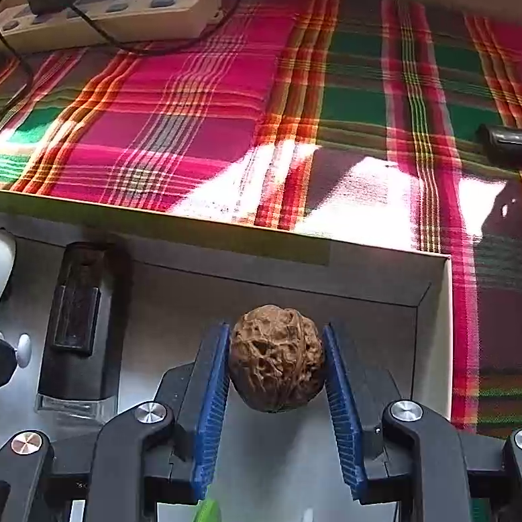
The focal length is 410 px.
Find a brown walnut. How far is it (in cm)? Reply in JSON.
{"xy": [275, 356], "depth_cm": 10.3}
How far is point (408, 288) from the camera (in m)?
0.136
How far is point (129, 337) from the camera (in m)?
0.143
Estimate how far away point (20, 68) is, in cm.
28.9
